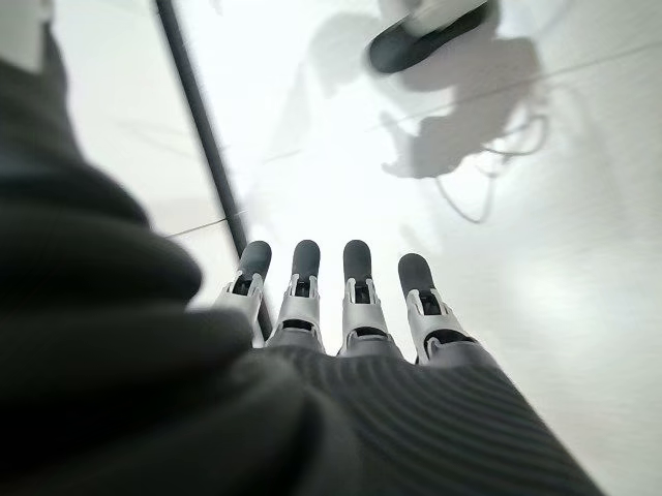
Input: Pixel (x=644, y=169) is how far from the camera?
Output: 16.9 inches
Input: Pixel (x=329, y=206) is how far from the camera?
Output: 23.7 inches
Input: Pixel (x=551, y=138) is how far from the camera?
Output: 18.2 inches
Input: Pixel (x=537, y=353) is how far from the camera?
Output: 21.5 inches
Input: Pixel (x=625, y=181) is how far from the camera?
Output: 17.4 inches
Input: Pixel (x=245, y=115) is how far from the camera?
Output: 24.0 inches
